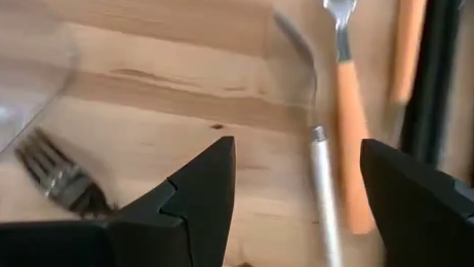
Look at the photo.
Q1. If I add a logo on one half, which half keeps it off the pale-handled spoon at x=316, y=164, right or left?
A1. left

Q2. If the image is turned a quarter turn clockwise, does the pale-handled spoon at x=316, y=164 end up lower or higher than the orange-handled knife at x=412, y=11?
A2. higher

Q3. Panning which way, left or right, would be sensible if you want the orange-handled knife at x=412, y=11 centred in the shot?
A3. right

